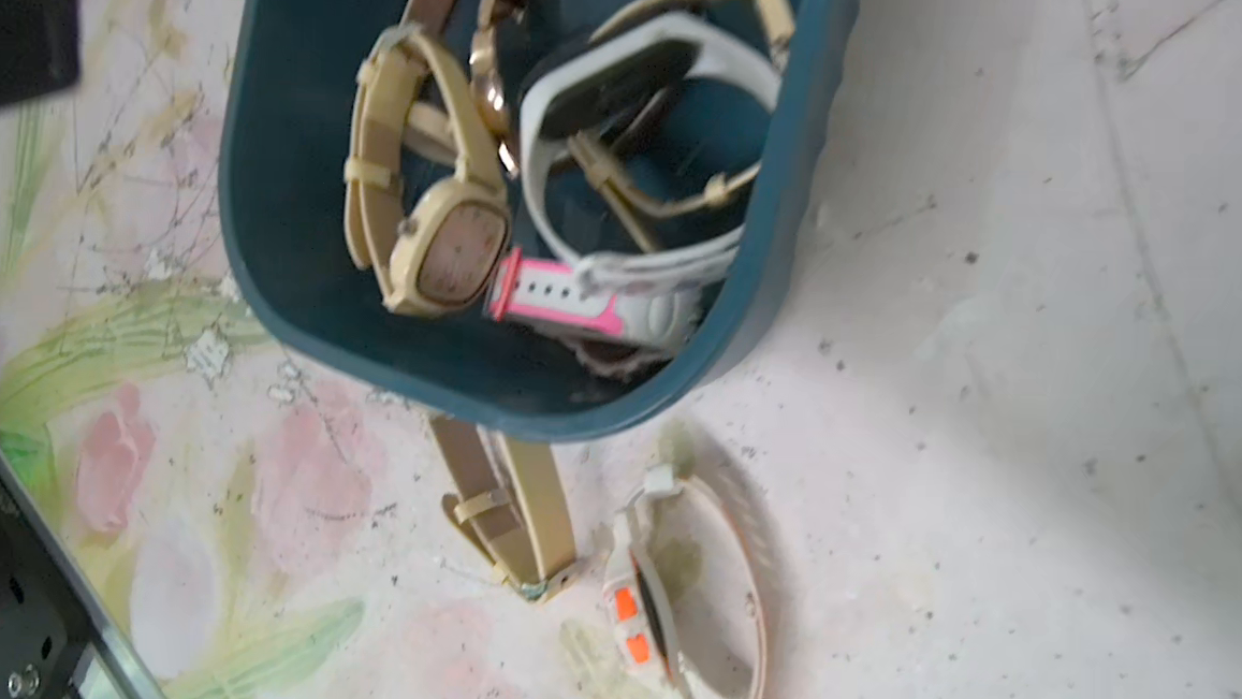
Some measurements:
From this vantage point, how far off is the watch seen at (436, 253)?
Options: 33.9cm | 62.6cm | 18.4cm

18.4cm

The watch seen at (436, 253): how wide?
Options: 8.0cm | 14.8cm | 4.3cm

4.3cm

